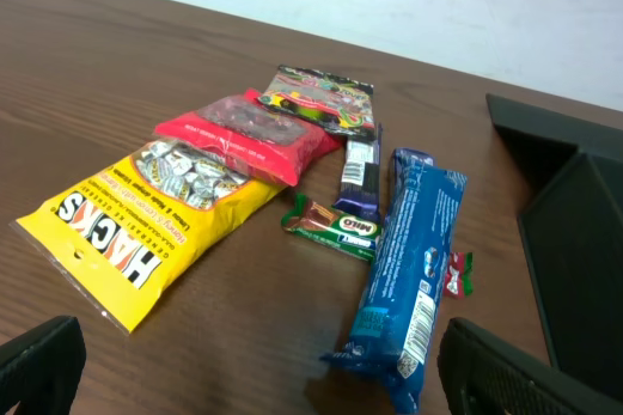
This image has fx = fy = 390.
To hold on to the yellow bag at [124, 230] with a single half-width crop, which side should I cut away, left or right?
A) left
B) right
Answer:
B
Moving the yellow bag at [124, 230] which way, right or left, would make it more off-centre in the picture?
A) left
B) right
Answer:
A
